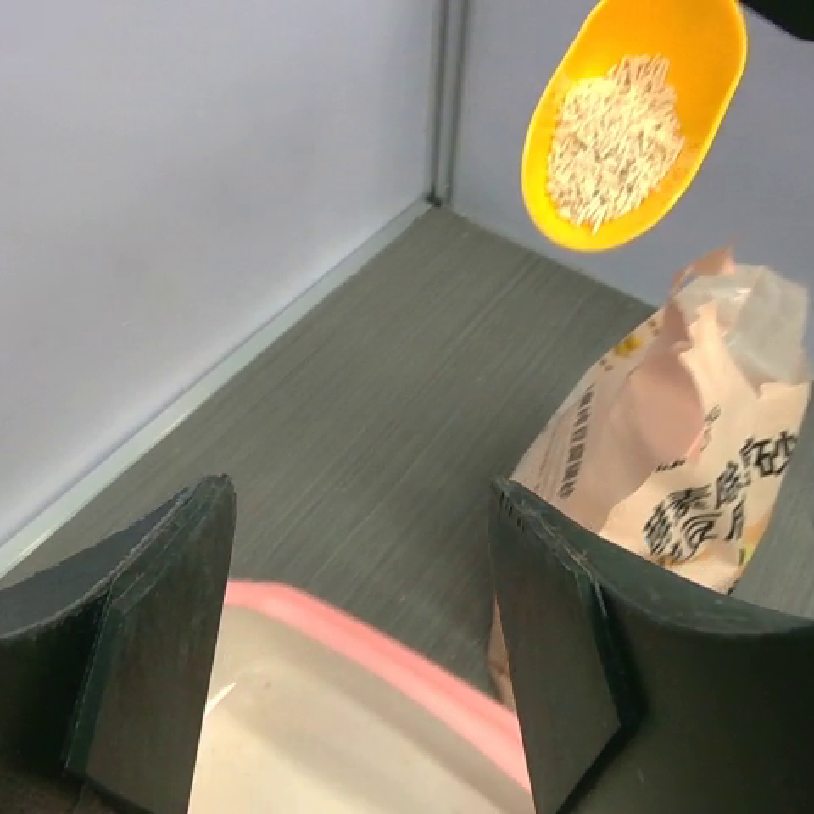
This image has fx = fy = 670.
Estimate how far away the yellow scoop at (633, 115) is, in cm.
24.2
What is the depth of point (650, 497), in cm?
31.0
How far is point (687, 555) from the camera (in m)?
0.35
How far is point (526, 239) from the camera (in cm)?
81.2
